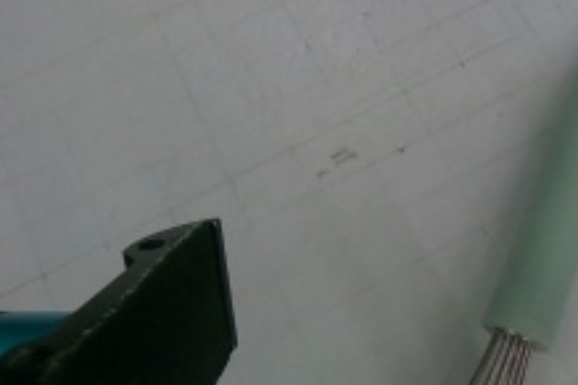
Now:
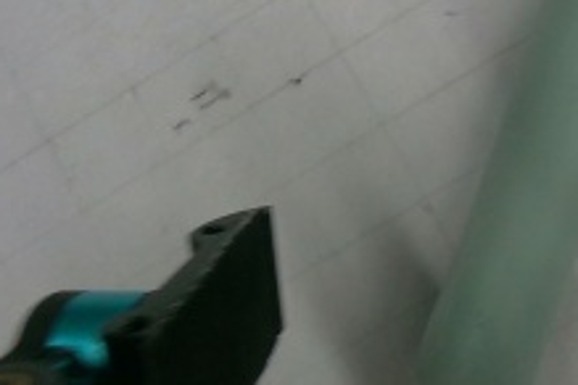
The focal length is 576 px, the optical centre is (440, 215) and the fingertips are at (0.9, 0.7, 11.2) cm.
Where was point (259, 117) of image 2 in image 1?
[376, 171]
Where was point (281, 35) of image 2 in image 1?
[392, 121]
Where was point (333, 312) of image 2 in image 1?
[419, 298]
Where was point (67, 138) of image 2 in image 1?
[243, 178]
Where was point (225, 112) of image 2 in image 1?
[353, 166]
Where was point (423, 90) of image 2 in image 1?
[483, 159]
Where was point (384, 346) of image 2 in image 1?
[450, 321]
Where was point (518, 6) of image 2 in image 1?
[543, 112]
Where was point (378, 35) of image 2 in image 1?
[455, 125]
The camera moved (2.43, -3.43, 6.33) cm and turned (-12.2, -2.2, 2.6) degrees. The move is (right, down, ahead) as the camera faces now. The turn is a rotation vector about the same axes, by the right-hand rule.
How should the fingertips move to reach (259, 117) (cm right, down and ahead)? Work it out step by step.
In image 1: (376, 171)
Lens distortion: small
With the camera's turn undone = (376, 171) rotated by (12.2, 2.2, -2.6) degrees = (391, 47)
Parallax in x = 391 - 259 = 132 px
Pixels from centre = 391 - 440 = -49 px
Depth = (focal length * move right - pixels from centre * move ahead) / parallax = (576 * 2.43 - (-49) * 6.33) / 132 = (1399.68 - (-310.17)) / 132 = 1709.85 / 132 = 13.0 cm
Right of the camera = (x - centre x) * depth / focal length = (259 - 440) * 13.0 / 576 = -4.1 cm
Down from the camera = (y - centre y) * depth / focal length = (117 - 215) * 13.0 / 576 = -2.2 cm
Offset = (right, down, depth) - fingertips = (-4.1, -2.2, 13.0) - (0.9, 0.7, 11.2) = (-5.0, -2.9, 1.8) cm
If I closed now, would that point be between the fingertips? no
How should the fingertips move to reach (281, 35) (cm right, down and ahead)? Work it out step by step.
In image 1: (392, 121)
Lens distortion: small
With the camera's turn undone = (392, 121) rotated by (12.2, 2.2, -2.6) degrees = (405, -9)
Parallax in x = 405 - 281 = 124 px
Pixels from centre = 405 - 440 = -35 px
Depth = (focal length * move right - pixels from centre * move ahead) / parallax = (576 * 2.43 - (-35) * 6.33) / 124 = (1399.68 - (-221.55)) / 124 = 1621.23 / 124 = 13.1 cm
Right of the camera = (x - centre x) * depth / focal length = (281 - 440) * 13.1 / 576 = -3.6 cm
Down from the camera = (y - centre y) * depth / focal length = (35 - 215) * 13.1 / 576 = -4.1 cm
Offset = (right, down, depth) - fingertips = (-3.6, -4.1, 13.1) - (0.9, 0.7, 11.2) = (-4.5, -4.8, 1.9) cm
If I closed now, would that point be between the fingertips? no
